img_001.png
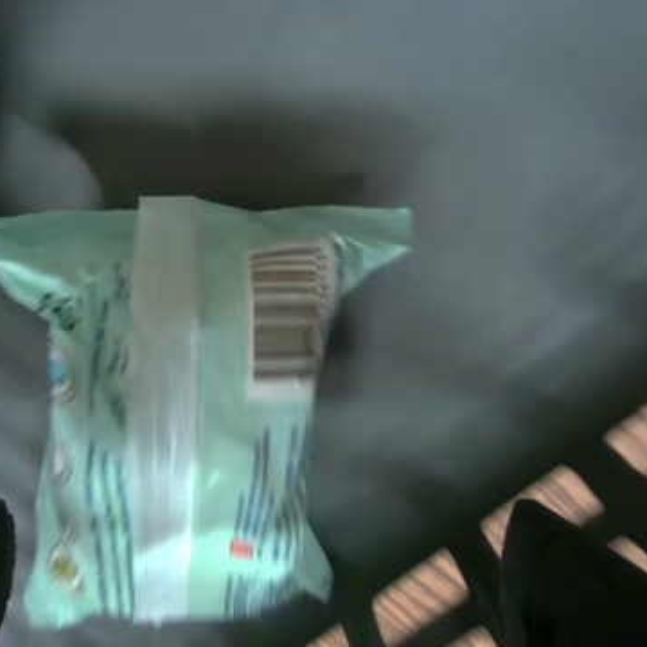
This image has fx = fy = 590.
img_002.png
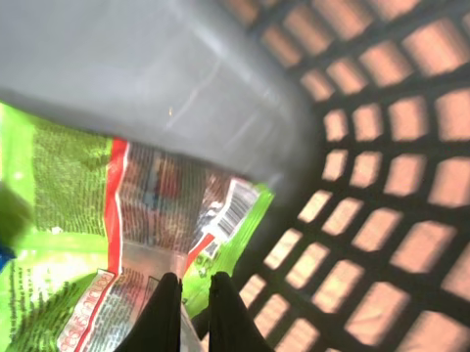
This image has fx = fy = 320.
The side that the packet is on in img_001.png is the left.
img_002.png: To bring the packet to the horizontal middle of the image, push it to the right.
